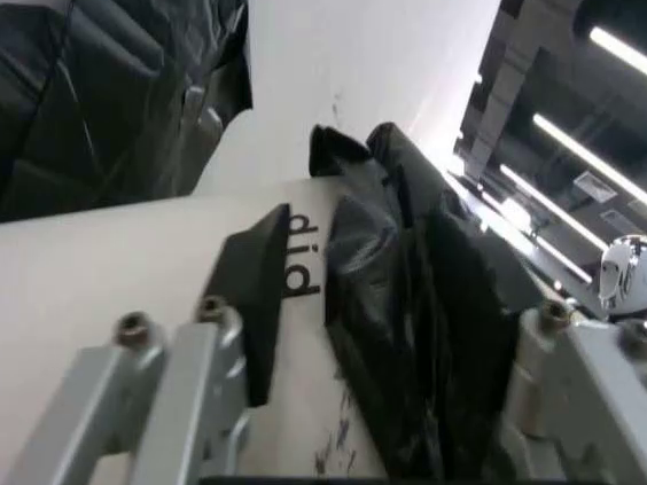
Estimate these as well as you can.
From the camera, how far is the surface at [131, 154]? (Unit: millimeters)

Its depth is about 380 mm.

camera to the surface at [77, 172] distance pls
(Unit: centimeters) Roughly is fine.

33 cm, roughly.

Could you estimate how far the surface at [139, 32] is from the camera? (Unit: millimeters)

Around 336 mm.

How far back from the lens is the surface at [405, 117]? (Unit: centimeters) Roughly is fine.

Estimated at 142 cm.

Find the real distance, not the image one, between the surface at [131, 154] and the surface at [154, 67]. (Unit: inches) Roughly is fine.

About 3 in, straight-line.

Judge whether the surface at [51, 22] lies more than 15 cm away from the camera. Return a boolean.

True

